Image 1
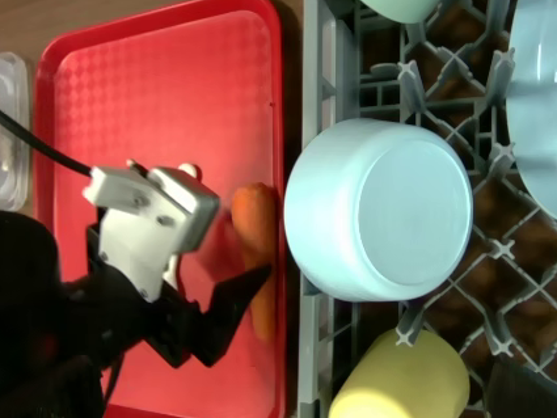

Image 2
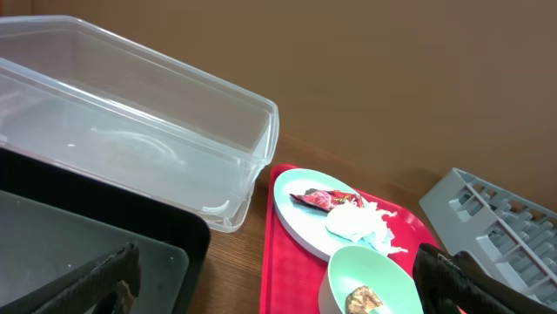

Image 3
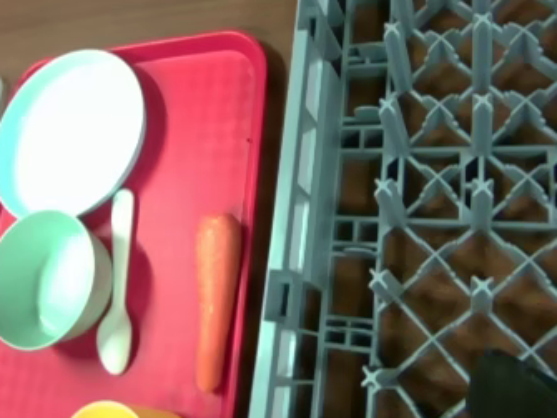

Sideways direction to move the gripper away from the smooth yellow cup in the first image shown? left
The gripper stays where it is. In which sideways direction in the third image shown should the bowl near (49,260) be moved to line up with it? right
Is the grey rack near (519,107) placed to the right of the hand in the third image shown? yes
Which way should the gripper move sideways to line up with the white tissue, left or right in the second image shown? right
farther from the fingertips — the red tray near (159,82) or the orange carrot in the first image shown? red tray
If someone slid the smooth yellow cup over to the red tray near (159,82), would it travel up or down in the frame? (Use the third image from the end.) up
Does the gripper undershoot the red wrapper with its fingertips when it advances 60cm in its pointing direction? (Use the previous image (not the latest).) no
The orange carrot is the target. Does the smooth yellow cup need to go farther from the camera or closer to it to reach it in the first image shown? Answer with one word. farther
